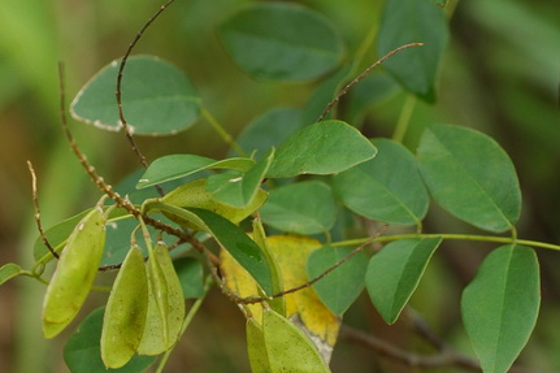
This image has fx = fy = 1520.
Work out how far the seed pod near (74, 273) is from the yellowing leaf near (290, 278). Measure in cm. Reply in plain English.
The Euclidean distance from the seed pod near (74, 273) to the yellowing leaf near (290, 278) measures 7.6 centimeters.
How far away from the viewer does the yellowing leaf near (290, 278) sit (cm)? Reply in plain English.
The yellowing leaf near (290, 278) has a depth from the camera of 38.1 centimeters.
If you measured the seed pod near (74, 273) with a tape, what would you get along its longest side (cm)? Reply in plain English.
The object referred to as the seed pod near (74, 273) is roughly 3.0 centimeters long.
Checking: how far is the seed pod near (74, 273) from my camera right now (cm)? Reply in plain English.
The seed pod near (74, 273) appears at a camera distance of 32.6 centimeters.
